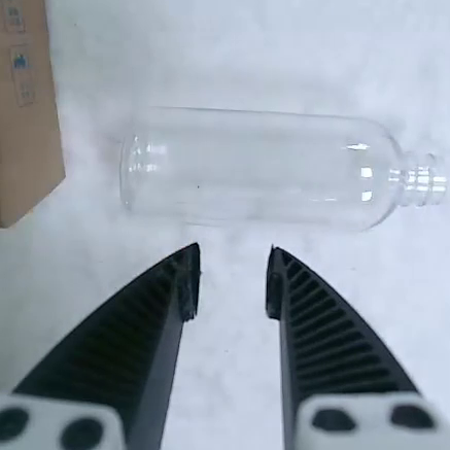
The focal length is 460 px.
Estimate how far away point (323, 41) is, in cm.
18.5
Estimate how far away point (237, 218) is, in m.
0.201
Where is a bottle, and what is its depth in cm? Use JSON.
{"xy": [200, 166], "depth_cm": 19.4}
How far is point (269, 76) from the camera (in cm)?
18.8
